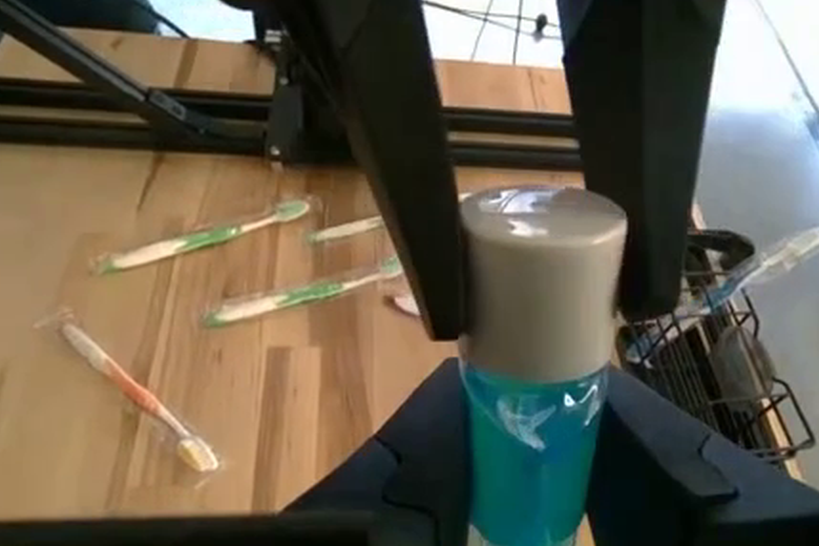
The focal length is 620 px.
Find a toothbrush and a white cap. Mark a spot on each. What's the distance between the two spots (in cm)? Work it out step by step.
Toothbrush: pixel (291, 209), depth ≈ 60.3 cm
White cap: pixel (545, 231), depth ≈ 7.5 cm
Gap across the image ≈ 19.2 cm
Depth gap = 60.3 - 7.5 = 52.8 cm
Distance = sqrt(gap across the image^2 + depth gap^2) = sqrt(19.2^2 + 52.8^2) = 56.2 cm
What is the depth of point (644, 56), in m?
0.08
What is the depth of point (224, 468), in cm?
45.9
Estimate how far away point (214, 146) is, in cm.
63.1
